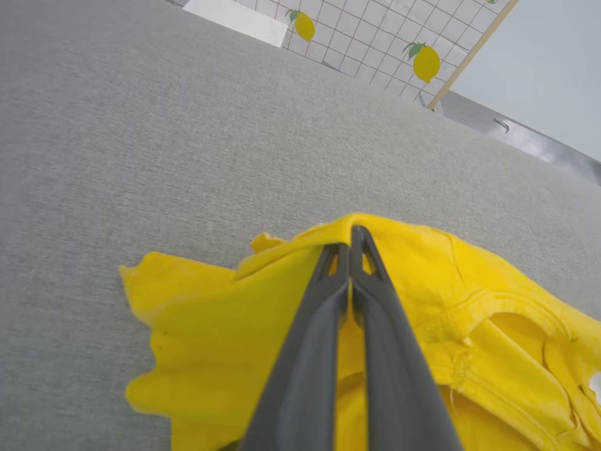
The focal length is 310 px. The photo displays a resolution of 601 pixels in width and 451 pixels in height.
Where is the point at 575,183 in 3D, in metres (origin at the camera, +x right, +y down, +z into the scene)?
(0.415, -0.063, 0.403)

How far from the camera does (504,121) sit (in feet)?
3.503

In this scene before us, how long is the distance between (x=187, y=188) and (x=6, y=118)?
0.115m

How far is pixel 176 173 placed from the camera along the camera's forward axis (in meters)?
0.210

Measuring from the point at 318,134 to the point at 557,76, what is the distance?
1117 mm

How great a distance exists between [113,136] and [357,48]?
0.726 meters

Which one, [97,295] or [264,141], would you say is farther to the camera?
[264,141]

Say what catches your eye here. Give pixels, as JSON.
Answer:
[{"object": "garment", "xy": [201, 325]}]

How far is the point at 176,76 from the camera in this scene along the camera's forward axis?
9.93 inches

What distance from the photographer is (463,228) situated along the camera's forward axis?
265mm

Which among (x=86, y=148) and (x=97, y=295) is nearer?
(x=97, y=295)

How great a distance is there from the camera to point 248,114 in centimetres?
25.3

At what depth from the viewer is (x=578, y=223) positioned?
1.120 ft

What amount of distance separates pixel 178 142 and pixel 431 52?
0.762 metres

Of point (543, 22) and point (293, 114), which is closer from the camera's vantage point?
point (293, 114)

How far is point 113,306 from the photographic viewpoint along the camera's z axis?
0.550 ft

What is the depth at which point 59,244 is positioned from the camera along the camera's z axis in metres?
0.173

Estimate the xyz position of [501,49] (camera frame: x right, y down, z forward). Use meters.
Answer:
(0.622, -0.551, 0.842)
